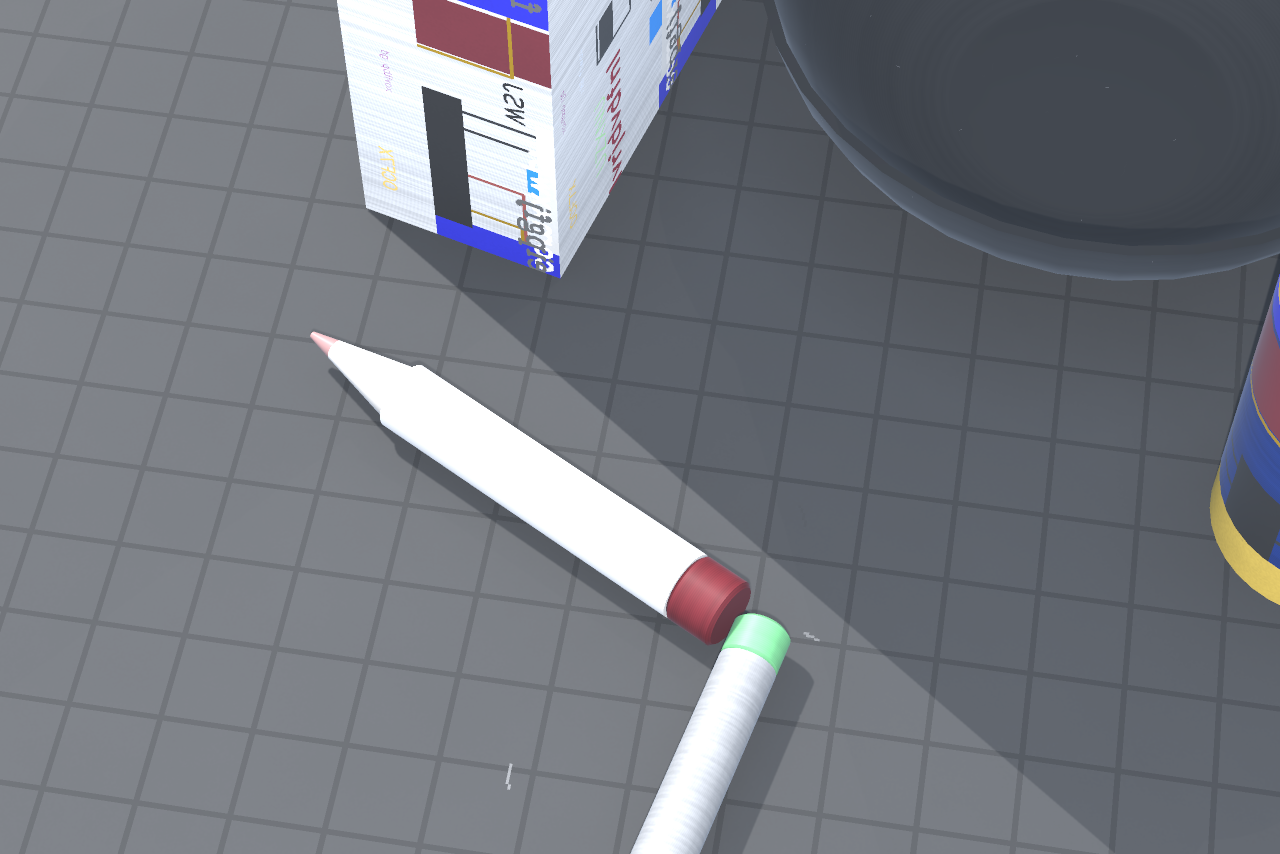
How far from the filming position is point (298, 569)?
27.49 inches

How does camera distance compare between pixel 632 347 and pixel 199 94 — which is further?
pixel 199 94

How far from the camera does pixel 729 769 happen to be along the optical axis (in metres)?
0.655

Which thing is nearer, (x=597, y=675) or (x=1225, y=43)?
(x=597, y=675)

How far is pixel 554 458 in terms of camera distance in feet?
2.285

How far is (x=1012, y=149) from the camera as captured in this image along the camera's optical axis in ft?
2.517

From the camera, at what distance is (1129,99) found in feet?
2.549

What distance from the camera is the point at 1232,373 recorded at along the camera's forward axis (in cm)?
73.0

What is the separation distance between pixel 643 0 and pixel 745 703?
193 mm

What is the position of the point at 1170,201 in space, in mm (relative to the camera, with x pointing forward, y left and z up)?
(757, -145, 62)

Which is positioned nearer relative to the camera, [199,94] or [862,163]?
[862,163]

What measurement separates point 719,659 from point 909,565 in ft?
0.197

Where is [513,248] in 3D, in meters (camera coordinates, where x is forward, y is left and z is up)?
(0.745, 0.034, 0.048)

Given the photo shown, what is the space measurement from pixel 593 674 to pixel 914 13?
0.743 feet

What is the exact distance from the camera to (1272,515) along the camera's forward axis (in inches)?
26.26

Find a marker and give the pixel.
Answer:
(547, 492)

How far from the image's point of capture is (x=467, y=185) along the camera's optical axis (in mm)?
731

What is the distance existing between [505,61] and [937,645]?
0.590 ft
